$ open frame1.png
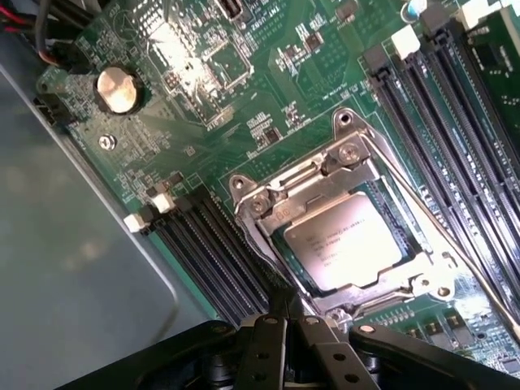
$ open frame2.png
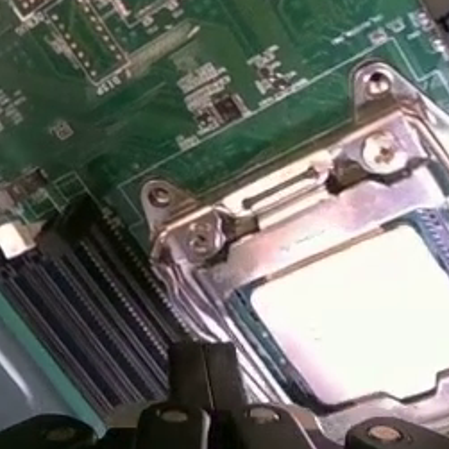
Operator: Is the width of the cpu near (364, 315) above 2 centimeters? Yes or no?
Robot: yes
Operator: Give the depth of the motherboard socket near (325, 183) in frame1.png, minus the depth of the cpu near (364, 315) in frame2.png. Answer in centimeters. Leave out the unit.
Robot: -2.3
